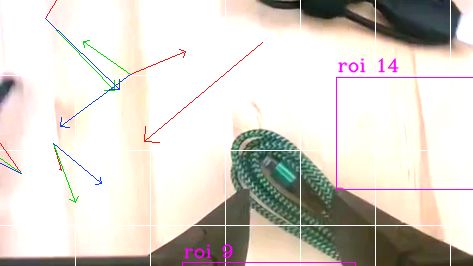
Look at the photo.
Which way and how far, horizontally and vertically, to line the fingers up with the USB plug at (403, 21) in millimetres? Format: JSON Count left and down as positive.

{"left_mm": -51, "down_mm": -69}

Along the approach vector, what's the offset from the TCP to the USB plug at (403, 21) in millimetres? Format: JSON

{"estimate_mm": 39}

